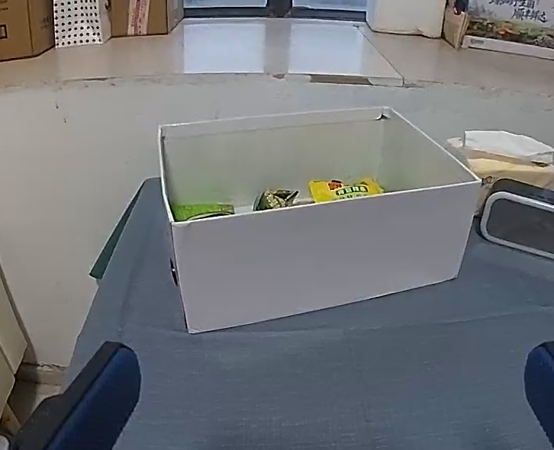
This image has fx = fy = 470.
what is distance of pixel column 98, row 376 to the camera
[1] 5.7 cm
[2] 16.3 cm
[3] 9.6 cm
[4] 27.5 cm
[3] 9.6 cm
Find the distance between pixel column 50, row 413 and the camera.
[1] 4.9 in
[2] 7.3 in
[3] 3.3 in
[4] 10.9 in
[3] 3.3 in
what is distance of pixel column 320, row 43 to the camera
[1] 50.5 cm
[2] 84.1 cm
[2] 84.1 cm
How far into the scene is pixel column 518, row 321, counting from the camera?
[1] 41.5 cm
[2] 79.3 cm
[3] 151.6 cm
[1] 41.5 cm
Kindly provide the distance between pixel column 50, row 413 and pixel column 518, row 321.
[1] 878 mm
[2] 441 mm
[2] 441 mm
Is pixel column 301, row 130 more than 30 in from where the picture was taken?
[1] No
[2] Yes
[1] No
